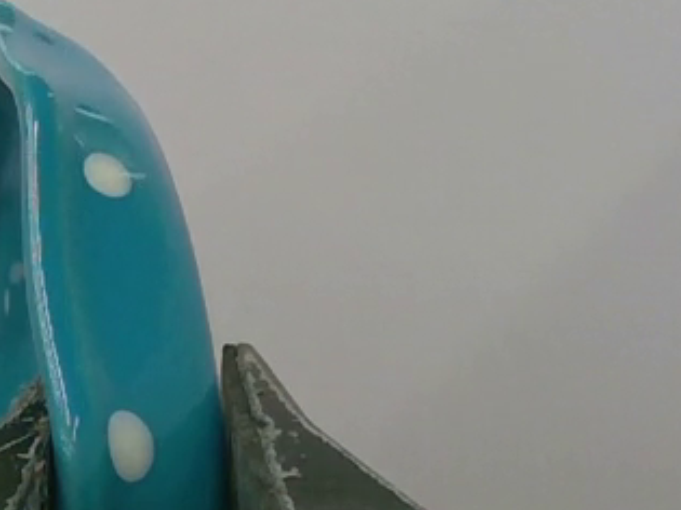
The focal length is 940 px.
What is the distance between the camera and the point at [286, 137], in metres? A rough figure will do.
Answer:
0.55
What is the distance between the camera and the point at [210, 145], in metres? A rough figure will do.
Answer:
0.56
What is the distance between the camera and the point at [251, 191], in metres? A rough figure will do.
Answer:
0.56
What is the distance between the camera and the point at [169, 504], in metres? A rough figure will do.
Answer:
0.11
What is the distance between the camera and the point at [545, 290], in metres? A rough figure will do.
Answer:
0.55
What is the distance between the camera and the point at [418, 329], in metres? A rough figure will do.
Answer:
0.56
